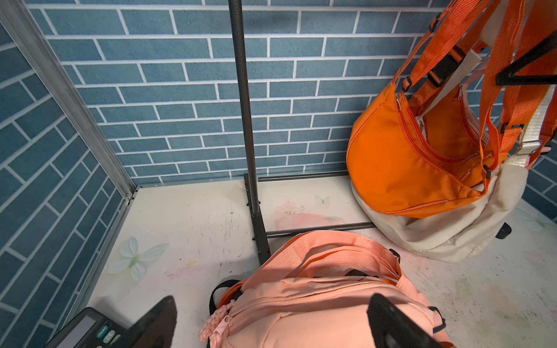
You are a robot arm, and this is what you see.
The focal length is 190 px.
> Which way, and how far, should the hand shift sideways to be centered on the orange bag at (414, 174)? I need it in millimetres.
right 298 millimeters
> The strap at (229, 283) is to the right of the end effector, true?
nope
> Tell me whether the jaws would still fall short of the strap at (229, 283) once pushed 95 millimeters along their axis.
yep
